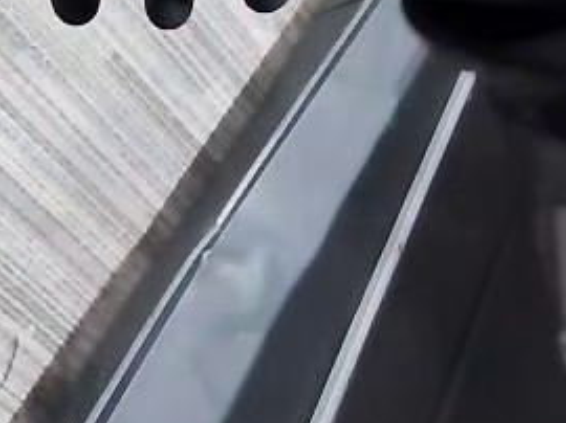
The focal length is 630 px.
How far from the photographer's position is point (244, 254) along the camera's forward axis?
1.852 feet

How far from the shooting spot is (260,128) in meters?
0.672

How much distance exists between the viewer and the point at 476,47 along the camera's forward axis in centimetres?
8.0

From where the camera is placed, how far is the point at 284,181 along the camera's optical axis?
23.84 inches

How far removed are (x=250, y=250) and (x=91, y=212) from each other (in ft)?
0.536

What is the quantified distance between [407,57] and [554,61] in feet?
2.293

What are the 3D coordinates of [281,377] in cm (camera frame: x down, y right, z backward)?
(14.3, -0.3, -57.7)

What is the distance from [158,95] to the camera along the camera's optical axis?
2.188ft

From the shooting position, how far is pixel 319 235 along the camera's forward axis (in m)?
0.631

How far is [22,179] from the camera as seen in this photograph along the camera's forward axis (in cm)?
55.8

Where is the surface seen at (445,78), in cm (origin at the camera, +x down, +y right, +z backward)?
(-15.5, 18.1, -77.5)

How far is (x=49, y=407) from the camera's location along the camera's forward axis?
21.98 inches

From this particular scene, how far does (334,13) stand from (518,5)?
29.03 inches

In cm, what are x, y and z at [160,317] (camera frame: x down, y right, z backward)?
(8.3, -9.7, -50.2)

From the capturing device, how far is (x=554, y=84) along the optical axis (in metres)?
0.077

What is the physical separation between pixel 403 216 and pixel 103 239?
0.307 metres
